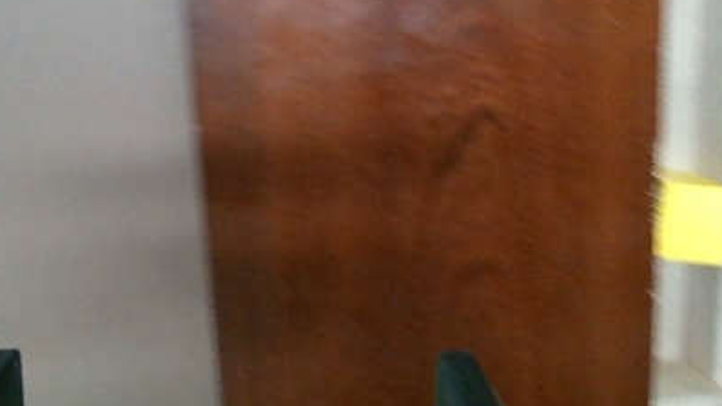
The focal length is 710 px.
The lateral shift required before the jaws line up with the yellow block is 27.8 cm to the right.
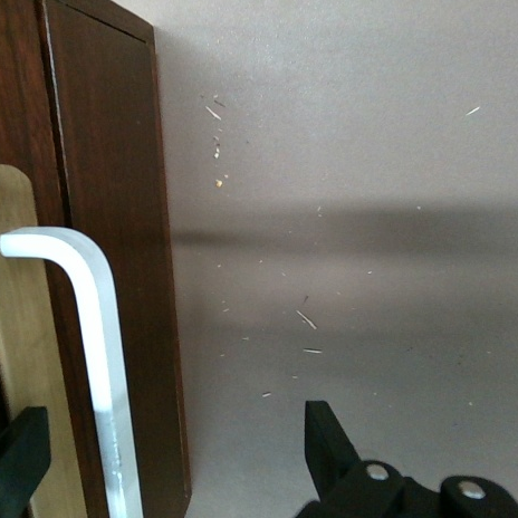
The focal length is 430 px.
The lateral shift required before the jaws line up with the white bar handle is 3.2 cm to the left.
